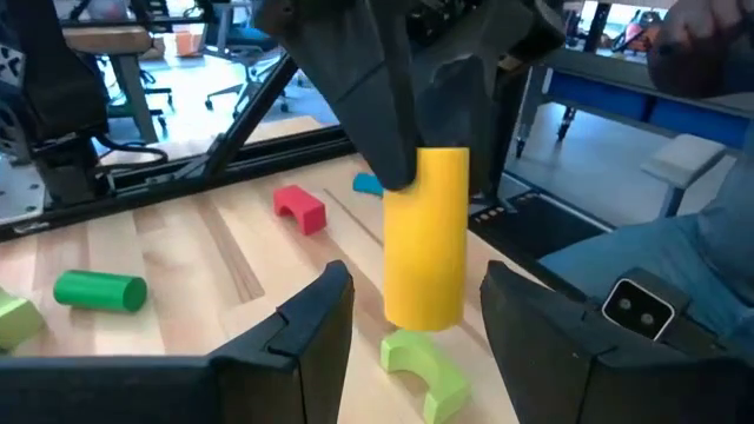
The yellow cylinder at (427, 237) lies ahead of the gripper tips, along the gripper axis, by 1.8 centimeters.
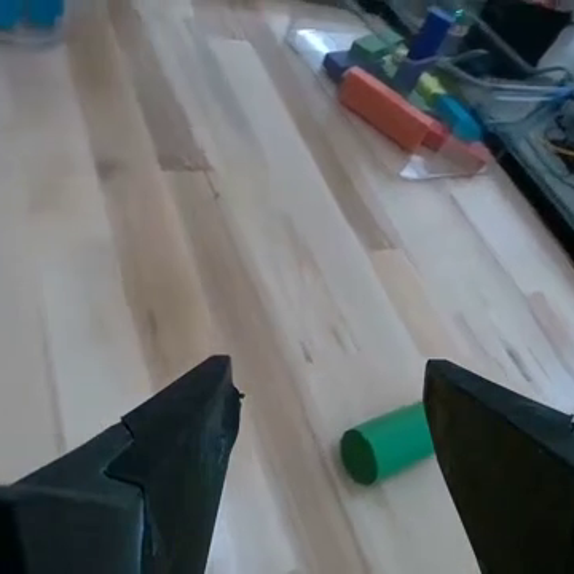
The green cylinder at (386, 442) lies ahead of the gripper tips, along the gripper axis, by 12.0 centimeters.
